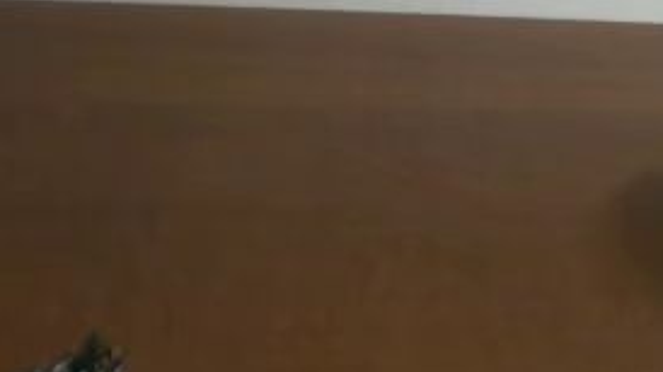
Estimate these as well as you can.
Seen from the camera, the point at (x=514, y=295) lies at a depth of 35.1 centimetres.
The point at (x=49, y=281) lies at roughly 37.4 centimetres from the camera.
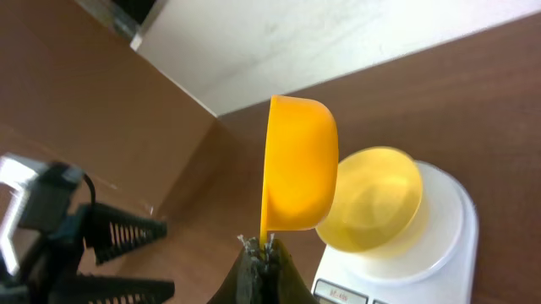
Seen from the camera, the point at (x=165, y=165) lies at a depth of 93.7 centimetres.
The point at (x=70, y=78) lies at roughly 80.2 centimetres from the camera.
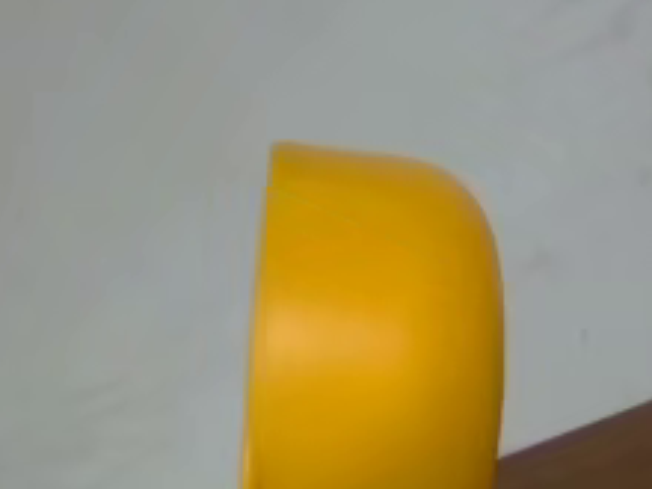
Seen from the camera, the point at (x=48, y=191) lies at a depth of 49.0 centimetres.
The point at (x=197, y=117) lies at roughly 46.3 centimetres from the camera.
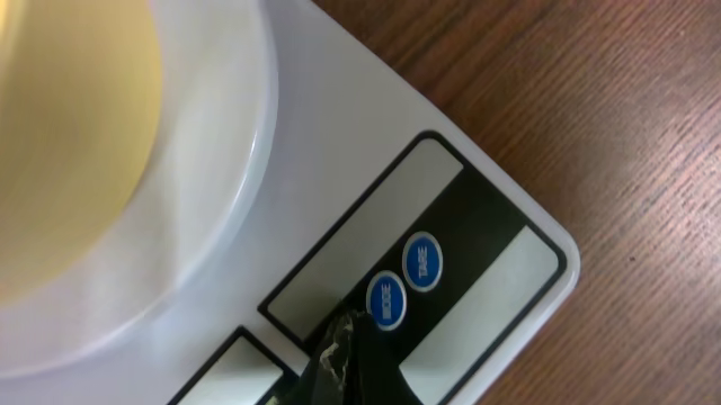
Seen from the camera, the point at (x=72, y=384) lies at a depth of 9.6 centimetres.
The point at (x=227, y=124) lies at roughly 8.8 centimetres from the camera.
